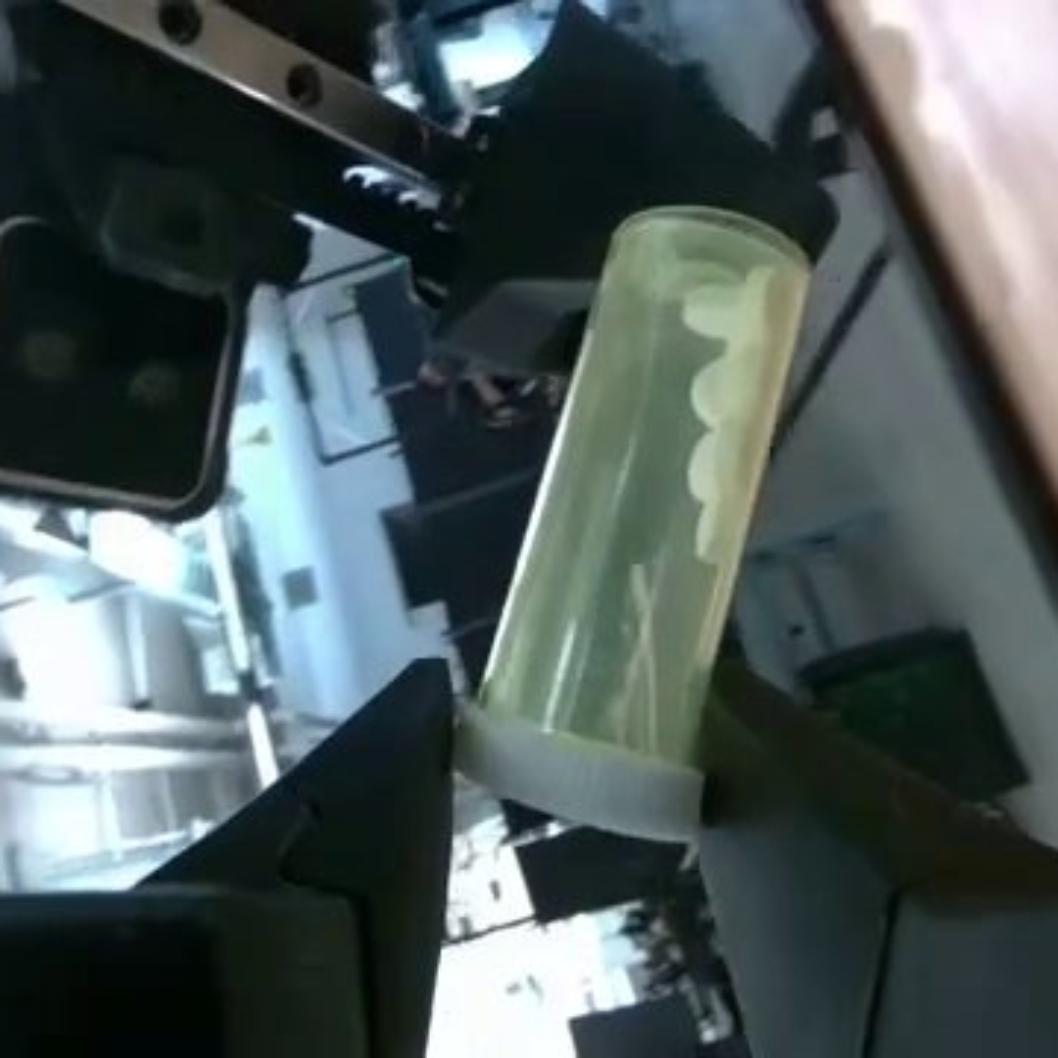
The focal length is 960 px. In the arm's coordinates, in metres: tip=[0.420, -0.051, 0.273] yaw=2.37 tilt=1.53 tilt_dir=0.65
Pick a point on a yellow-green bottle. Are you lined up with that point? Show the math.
Yellow-green bottle: pixel (656, 486)
Where the gripper would land if lowered straight down: right of the picture
Offset right in the picture ≈ -0.023 m
Offset up in the picture ≈ 0.008 m
Picture right, in the arm's axes = (cos(yaw), sin(yaw)) = (cos(2.37), sin(2.37)) = (-0.717, 0.697)
Picture up, in the arm's axes = (-sin(yaw), cos(yaw)) = (-0.697, -0.717)
Move = offset right · picture right + offset up · picture up = -0.023 · (-0.717, 0.697) + 0.008 · (-0.697, -0.717) = (0.011, -0.022) m
Goal = tip + move = (0.420, -0.051) + (0.011, -0.022) = (0.431, -0.073) m
Length of the move = √(0.011² + (-0.022)²) = 0.025 m
Lined up (within 0.02 m)? 0.025 ≥ 0.02, so no
